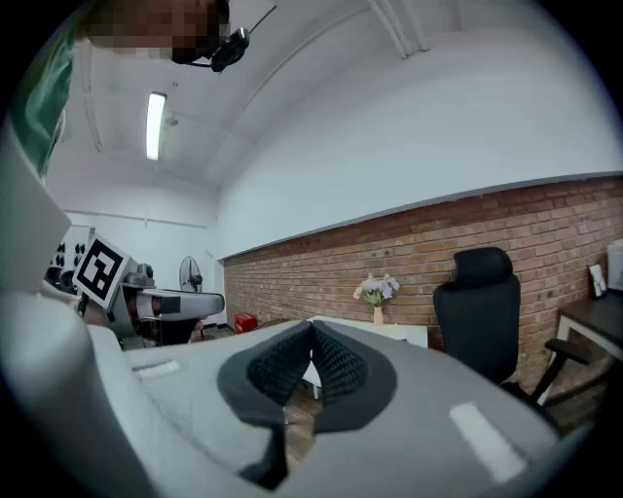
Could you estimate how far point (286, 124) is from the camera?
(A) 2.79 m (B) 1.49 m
(B) 1.49 m
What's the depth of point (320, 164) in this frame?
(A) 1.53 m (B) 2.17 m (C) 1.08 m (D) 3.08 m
(C) 1.08 m
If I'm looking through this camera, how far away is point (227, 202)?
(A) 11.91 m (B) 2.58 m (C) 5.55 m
(B) 2.58 m
